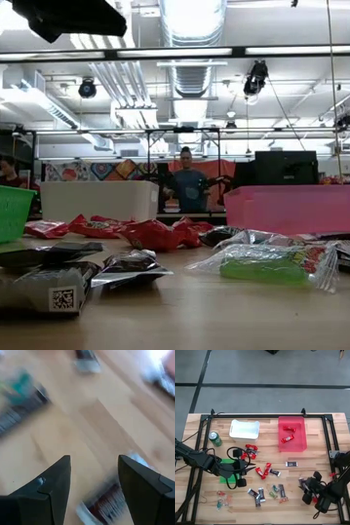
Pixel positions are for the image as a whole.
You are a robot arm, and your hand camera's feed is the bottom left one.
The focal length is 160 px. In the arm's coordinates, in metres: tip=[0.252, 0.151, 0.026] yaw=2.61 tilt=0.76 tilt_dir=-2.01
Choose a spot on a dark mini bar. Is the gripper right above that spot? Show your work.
Dark mini bar: at (104, 499)
Where the gripper would land: (98, 474)
Gap right in the image ≈ 0.005 m
Gap up in the image ≈ -0.023 m
Image right, in the arm's axes = (cos(yaw), sin(yaw)) = (cos(2.61), sin(2.61)) = (-0.862, 0.507)
Image up, in the arm's axes = (-sin(yaw), cos(yaw)) = (-0.507, -0.862)
Move = gap right · image right + gap up · image up = 0.005 · (-0.862, 0.507) + (-0.023) · (-0.507, -0.862) = (0.007, 0.022) m
Goal = tip + move = (0.252, 0.151) + (0.007, 0.022) = (0.259, 0.173) m
Length of the move = √(0.007² + 0.022²) = 0.023 m
Lined up (within 0.02 m)? 0.023 ≥ 0.02, so no
